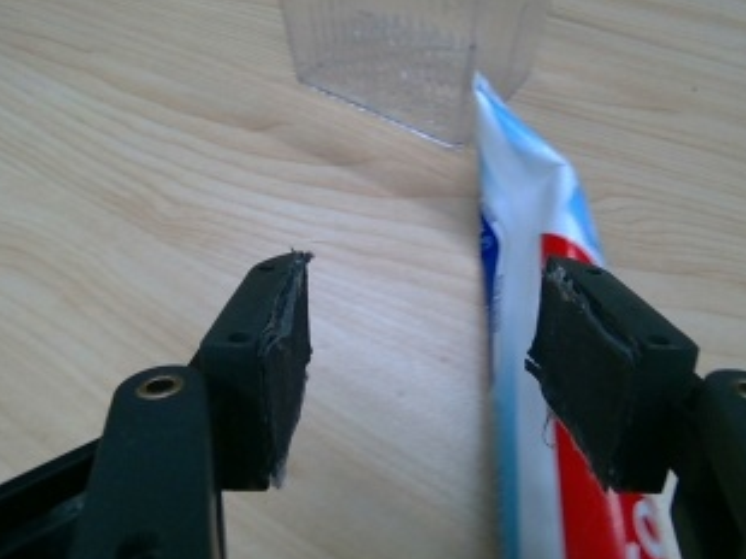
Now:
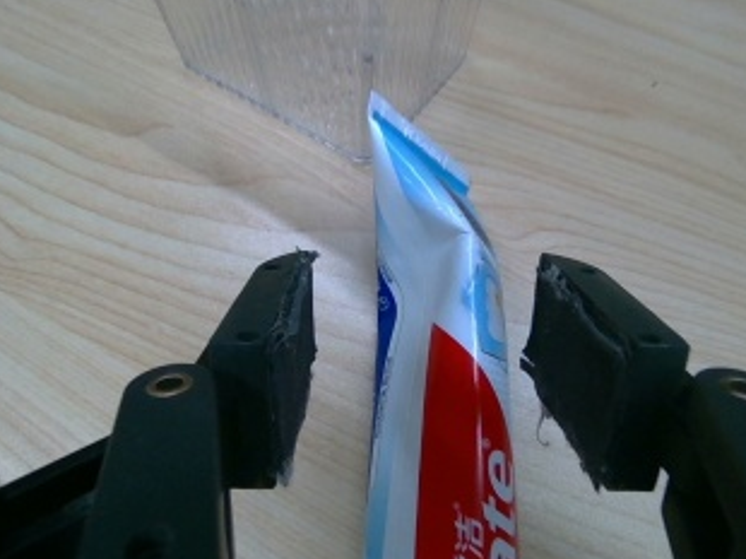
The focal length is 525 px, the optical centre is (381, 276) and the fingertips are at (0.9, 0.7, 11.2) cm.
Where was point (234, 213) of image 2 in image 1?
[349, 184]
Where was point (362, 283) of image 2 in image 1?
[464, 235]
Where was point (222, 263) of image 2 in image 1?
[343, 220]
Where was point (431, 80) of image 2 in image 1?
[507, 87]
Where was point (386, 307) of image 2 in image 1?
[489, 245]
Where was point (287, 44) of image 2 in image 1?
[388, 63]
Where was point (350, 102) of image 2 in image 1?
[440, 104]
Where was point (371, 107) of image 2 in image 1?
[476, 82]
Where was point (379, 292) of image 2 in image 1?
[481, 234]
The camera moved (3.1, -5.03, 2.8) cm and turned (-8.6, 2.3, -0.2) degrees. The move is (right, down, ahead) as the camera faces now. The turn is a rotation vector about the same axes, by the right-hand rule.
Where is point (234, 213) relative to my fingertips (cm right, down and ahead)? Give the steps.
Match in image 1: (349, 184)
Lens distortion: small
Corrected for the turn = (349, 184) rotated by (8.6, -2.3, 0.2) degrees = (327, 99)
Shift in y = 99 - 213 = -114 px
Pixels from centre = 99 - 276 = -177 px
Depth = (focal length * move down - pixels from centre * move ahead) / shift = (525 * (-5.03) - (-177) * 2.8) / (-114) = (-2640.75 - (-495.6)) / (-114) = -2145.15 / (-114) = 18.8 cm
Right of the camera = (x - centre x) * depth / focal length = (234 - 381) * 18.8 / 525 = -5.3 cm
Down from the camera = (y - centre y) * depth / focal length = (213 - 276) * 18.8 / 525 = -2.3 cm
Offset = (right, down, depth) - fingertips = (-5.3, -2.3, 18.8) - (0.9, 0.7, 11.2) = (-6.2, -3.0, 7.6) cm
Would the fingertips close on that exact spot? no
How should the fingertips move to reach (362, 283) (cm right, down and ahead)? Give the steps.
Match in image 1: (464, 235)
Lens distortion: small
Corrected for the turn = (464, 235) rotated by (8.6, -2.3, 0.2) degrees = (444, 155)
Shift in y = 155 - 283 = -128 px
Pixels from centre = 155 - 276 = -121 px
Depth = (focal length * move down - pixels from centre * move ahead) / shift = (525 * (-5.03) - (-121) * 2.8) / (-128) = (-2640.75 - (-338.8)) / (-128) = -2301.95 / (-128) = 18.0 cm
Right of the camera = (x - centre x) * depth / focal length = (362 - 381) * 18.0 / 525 = -0.7 cm
Down from the camera = (y - centre y) * depth / focal length = (283 - 276) * 18.0 / 525 = 0.2 cm
Offset = (right, down, depth) - fingertips = (-0.7, 0.2, 18.0) - (0.9, 0.7, 11.2) = (-1.6, -0.5, 6.8) cm
Would the fingertips close on that exact spot? no
